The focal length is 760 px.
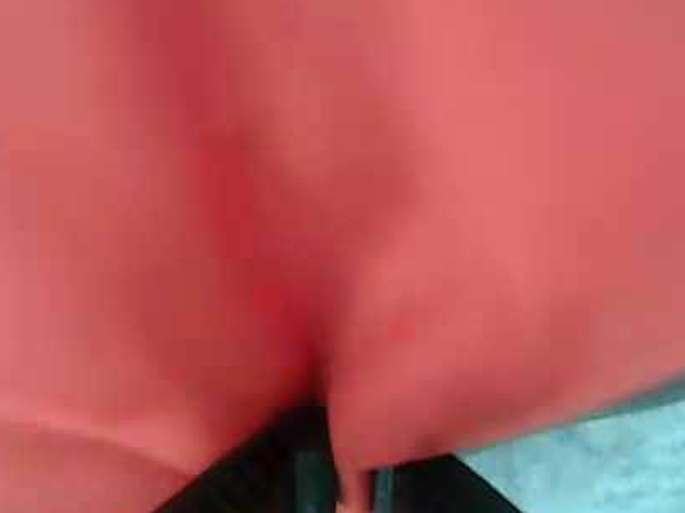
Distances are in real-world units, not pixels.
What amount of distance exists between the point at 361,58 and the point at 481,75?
0.015 meters

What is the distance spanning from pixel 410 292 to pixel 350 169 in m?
0.021

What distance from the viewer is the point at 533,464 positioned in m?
0.148

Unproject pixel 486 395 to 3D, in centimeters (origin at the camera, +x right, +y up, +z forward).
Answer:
(2.3, -2.3, 12.1)

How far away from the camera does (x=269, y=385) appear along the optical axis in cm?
13.3

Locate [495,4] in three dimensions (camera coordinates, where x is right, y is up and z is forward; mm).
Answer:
(18, 29, 89)

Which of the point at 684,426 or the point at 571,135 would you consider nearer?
the point at 571,135

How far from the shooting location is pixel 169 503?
0.336ft

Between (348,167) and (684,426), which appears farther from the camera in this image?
(684,426)

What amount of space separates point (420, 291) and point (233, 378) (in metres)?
0.039

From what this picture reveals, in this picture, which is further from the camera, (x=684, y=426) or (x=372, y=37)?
(x=684, y=426)

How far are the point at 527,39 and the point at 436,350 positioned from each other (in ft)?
0.160

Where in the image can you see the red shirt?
[356,159]

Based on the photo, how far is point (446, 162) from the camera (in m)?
0.101

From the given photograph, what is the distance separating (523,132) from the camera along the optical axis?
98mm

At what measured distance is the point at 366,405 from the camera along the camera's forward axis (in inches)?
4.91

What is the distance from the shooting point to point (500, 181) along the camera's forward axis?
0.333ft

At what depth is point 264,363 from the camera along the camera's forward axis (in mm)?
131
